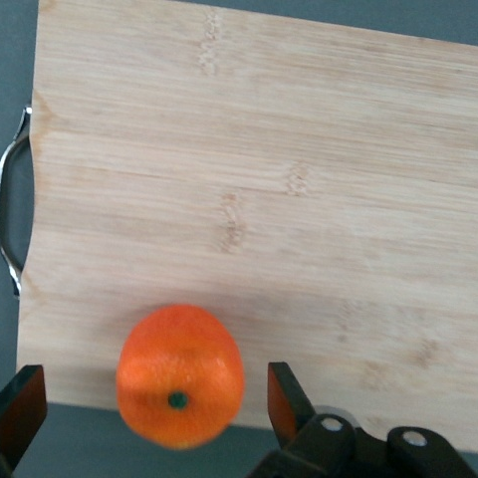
the orange near <180, 367> width across - 0.063m
front-most of the cutting board near <286, 174>, the orange near <180, 367> - the orange
